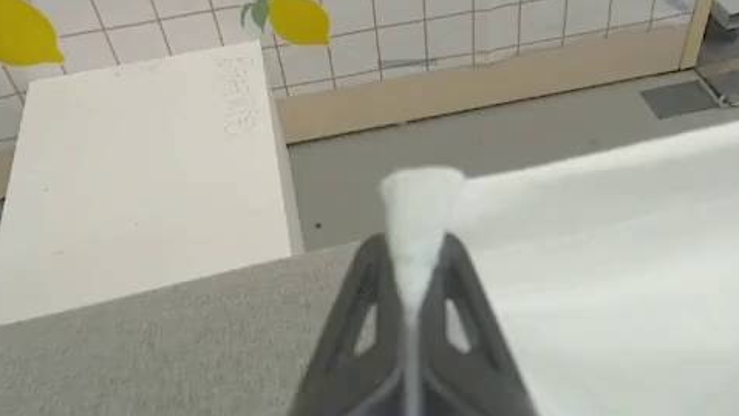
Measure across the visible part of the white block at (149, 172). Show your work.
Real size ~ 23.3 cm
Opposite edges: (5, 206), (284, 141)
Size in the image = sqrt((284 - 5)**2 + (206 - 141)**2) = 286 px
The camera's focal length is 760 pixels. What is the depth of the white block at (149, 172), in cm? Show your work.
Depth = focal length * real size / size in the image = 760 * 23.3 / 286 = 61.9 cm
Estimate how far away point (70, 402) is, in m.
0.241
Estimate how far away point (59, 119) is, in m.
0.690
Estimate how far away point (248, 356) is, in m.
0.247
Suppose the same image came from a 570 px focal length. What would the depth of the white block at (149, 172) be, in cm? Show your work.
Depth = focal length * real size / size in the image = 570 * 23.3 / 286 = 46.4 cm
